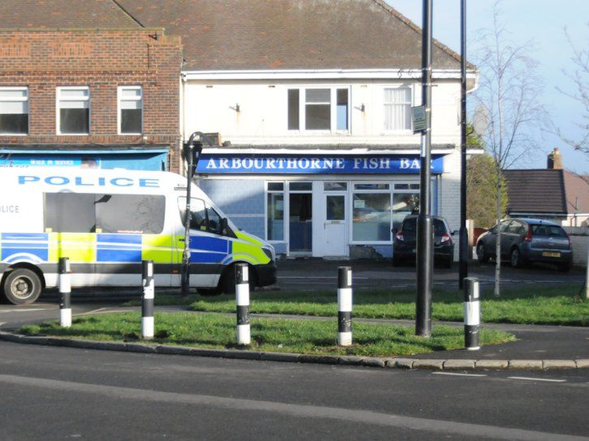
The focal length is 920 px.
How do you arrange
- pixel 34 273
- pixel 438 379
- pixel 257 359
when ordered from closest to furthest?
pixel 438 379 → pixel 257 359 → pixel 34 273

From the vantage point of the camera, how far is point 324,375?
9958 mm

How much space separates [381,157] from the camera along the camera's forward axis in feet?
105

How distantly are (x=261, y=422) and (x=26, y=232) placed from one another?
530 inches

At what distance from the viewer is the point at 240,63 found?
106 feet

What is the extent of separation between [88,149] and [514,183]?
136 feet

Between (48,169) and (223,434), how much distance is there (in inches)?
556

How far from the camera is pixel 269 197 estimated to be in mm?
32794

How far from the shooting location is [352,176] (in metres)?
32.5

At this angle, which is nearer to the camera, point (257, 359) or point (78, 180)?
point (257, 359)

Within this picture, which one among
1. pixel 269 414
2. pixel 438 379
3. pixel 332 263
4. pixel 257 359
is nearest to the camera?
pixel 269 414

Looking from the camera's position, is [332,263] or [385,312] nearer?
[385,312]

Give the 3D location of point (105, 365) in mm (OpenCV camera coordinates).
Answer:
(-2206, 1703, 10799)

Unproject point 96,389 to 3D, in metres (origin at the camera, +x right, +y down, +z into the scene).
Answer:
(-1.97, 1.67, 9.16)

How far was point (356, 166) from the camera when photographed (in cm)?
3213

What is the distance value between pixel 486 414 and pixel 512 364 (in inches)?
104

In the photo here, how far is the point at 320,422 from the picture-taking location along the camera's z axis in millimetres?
7428

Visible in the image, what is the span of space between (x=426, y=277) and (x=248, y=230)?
21375 millimetres

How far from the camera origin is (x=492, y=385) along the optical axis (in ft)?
29.8

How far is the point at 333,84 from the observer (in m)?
32.3

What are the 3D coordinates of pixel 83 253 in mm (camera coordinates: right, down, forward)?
(-4587, 716, 20069)

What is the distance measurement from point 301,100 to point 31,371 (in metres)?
23.0
